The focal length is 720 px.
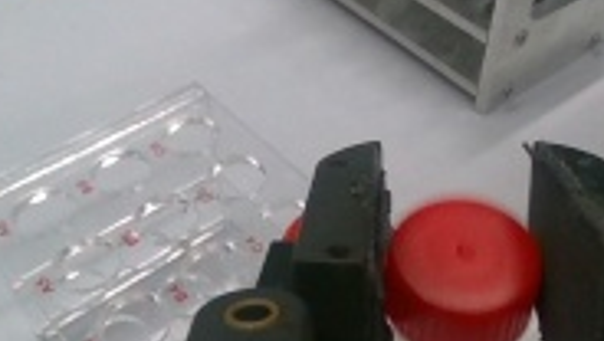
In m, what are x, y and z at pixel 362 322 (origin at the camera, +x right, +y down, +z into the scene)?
(0.007, 0.017, 0.080)

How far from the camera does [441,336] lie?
93 millimetres

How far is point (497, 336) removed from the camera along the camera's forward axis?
0.09m

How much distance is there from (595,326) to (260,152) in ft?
0.49

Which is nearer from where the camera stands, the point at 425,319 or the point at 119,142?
the point at 425,319

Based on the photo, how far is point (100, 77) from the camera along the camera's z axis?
1.191 ft

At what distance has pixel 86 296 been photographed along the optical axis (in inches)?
7.33

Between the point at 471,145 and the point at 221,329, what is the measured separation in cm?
26.4

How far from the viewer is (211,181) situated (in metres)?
0.21

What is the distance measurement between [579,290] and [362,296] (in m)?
0.03

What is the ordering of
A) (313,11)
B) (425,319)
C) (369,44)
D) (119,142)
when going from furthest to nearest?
(313,11), (369,44), (119,142), (425,319)

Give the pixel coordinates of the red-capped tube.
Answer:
(464, 280)

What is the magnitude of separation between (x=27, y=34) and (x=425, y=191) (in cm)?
22.8

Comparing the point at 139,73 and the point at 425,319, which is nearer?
the point at 425,319

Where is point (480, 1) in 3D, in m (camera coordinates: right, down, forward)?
(0.079, -0.075, 0.310)

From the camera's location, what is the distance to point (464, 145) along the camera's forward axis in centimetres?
32.0

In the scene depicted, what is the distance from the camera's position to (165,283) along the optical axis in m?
0.19

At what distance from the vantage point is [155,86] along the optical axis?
14.04 inches
